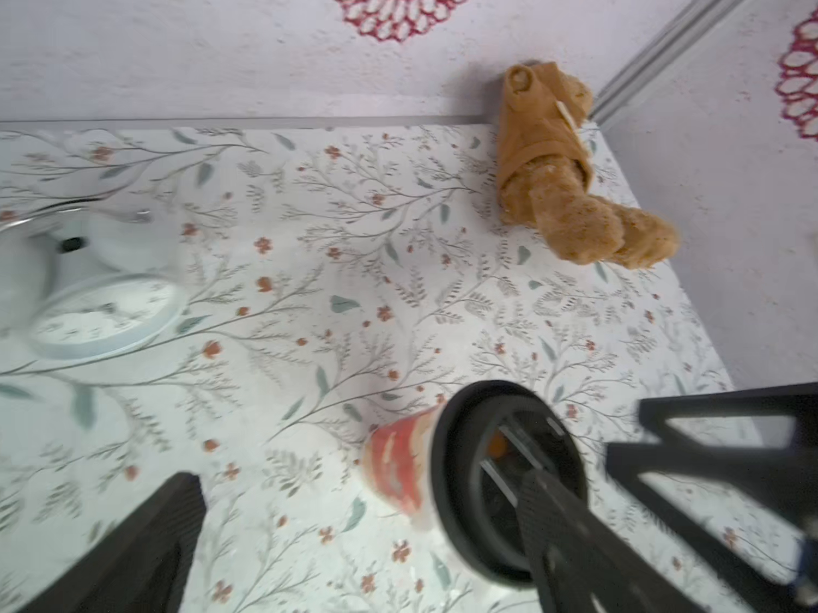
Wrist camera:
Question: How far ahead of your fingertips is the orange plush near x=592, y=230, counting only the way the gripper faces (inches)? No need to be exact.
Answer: 11

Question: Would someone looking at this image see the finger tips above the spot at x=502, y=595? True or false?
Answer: True

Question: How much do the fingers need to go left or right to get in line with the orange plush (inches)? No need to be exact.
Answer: right 9

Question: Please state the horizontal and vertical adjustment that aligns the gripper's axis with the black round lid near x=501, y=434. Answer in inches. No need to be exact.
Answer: right 3, then down 2

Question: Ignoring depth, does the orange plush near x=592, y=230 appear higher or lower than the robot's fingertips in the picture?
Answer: Higher

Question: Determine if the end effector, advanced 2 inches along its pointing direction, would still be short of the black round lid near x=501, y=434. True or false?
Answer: True

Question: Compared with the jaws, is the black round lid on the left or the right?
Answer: right

